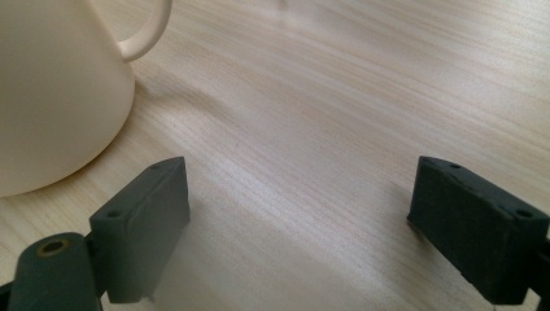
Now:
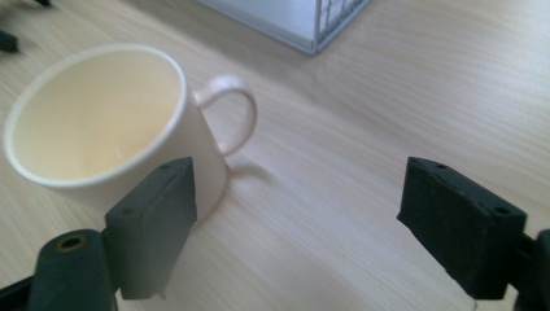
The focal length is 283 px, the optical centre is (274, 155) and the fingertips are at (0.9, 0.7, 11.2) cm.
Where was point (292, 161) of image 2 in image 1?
[247, 80]
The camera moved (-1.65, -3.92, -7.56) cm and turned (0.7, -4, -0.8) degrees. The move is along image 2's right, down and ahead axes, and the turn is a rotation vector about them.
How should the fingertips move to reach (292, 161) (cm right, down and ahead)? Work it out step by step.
Match in image 1: (247, 80)
Lens distortion: small
With the camera's turn undone = (247, 80) rotated by (-0.7, 4, 0.8) degrees = (268, 84)
Disparity in y = 84 − 161 = -77 px
Pixels from centre = 84 − 155 = -71 px
Depth = (focal length × move down − pixels from centre × move ahead) / disparity = (283 × (-3.92) − (-71) × (-7.56)) / (-77) = (-1109.36 − 536.76) / (-77) = -1646.12 / (-77) = 21.4 cm
Right of the camera = (x − centre x) × depth / focal length = (292 − 274) × 21.4 / 283 = 1.4 cm
Down from the camera = (y − centre y) × depth / focal length = (161 − 155) × 21.4 / 283 = 0.5 cm
From the fingertips = (right, down, depth) − fingertips = (1.4, 0.5, 21.4) − (0.9, 0.7, 11.2) = (0.5, -0.2, 10.2) cm
Between the fingers? no
